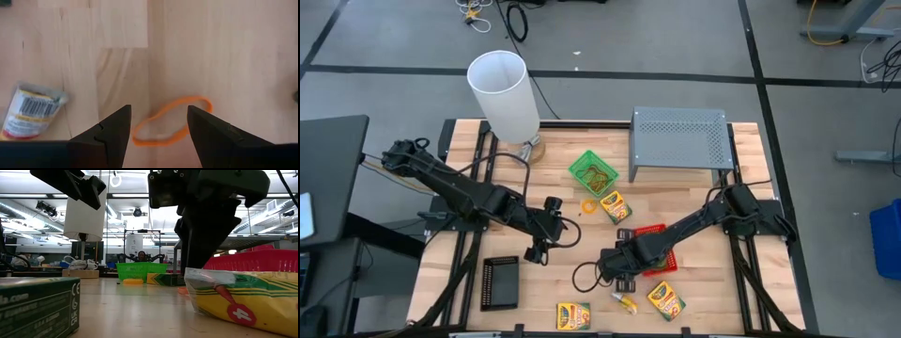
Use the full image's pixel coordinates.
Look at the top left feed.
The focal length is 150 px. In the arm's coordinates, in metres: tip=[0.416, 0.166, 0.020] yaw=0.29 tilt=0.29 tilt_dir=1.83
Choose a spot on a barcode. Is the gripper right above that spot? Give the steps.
Barcode: pixel (29, 111)
Spot straight below the gripper: (159, 103)
Error right in the picture ≈ -0.094 m
Error up in the picture ≈ 0.001 m
Picture right, in the arm's axes = (cos(yaw), sin(yaw)) = (cos(0.29), sin(0.29)) = (0.958, 0.286)
Picture up, in the arm's axes = (-sin(yaw), cos(yaw)) = (-0.286, 0.958)
Move = error right × picture right + error up × picture up = -0.094 × (0.958, 0.286) + 0.001 × (-0.286, 0.958) = (-0.090, -0.026) m
New position = tip + move = (0.416, 0.166) + (-0.090, -0.026) = (0.326, 0.140) m
Distance to move = √((-0.090)² + (-0.026)²) = 0.094 m
Lined up (within 0.02 m)? 0.094 ≥ 0.02, so no
